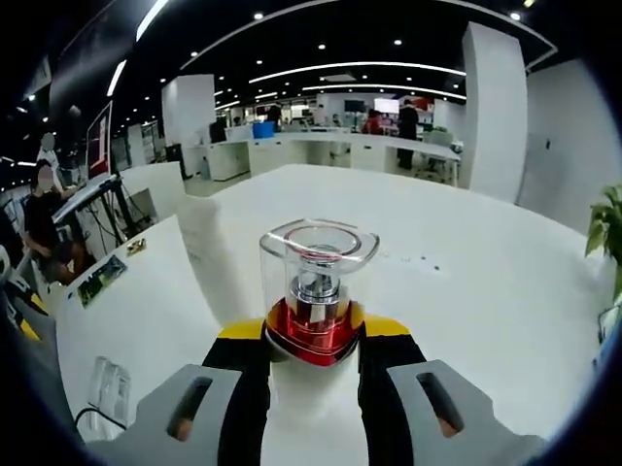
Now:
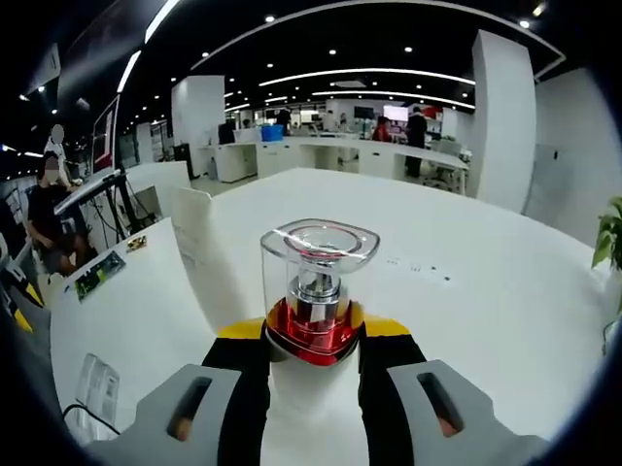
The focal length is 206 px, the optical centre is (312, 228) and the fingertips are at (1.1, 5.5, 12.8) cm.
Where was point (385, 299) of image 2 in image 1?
[379, 290]
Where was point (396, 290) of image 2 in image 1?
[389, 281]
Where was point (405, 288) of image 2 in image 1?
[398, 279]
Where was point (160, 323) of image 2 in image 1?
[166, 323]
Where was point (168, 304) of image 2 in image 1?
[172, 303]
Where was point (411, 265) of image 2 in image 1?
[402, 256]
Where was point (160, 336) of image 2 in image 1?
[167, 335]
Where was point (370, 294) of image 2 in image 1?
[368, 292]
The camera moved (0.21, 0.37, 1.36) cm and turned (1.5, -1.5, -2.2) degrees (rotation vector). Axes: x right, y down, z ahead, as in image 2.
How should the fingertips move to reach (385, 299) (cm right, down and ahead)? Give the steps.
Same point in image 1: (379, 290)
Lens distortion: small
Without the rotation = (379, 290) rotated by (-1.5, 1.5, 2.2) degrees = (383, 299)
Parallax in x = 383 − 385 = -2 px, too small to triangulate
Estimated depth ≈ 26.9 cm
Right of the camera ≈ 10.4 cm
Down from the camera ≈ 10.1 cm
Offset = (right, down, depth) − fingertips = (10.4, 10.1, 26.9) − (1.1, 5.5, 12.8) = (9.3, 4.6, 14.1) cm
Would the fingertips close on that exact spot? no
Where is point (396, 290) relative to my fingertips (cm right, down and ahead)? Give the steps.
Same point in image 1: (389, 281)
Lens distortion: small
Without the rotation = (389, 281) rotated by (-1.5, 1.5, 2.2) degrees = (394, 290)
Parallax in x = 394 − 396 = -2 px, too small to triangulate
Estimated depth ≈ 28.4 cm
Right of the camera ≈ 12.6 cm
Down from the camera ≈ 9.4 cm
Offset = (right, down, depth) − fingertips = (12.6, 9.4, 28.4) − (1.1, 5.5, 12.8) = (11.5, 3.9, 15.6) cm
Would the fingertips close on that exact spot? no
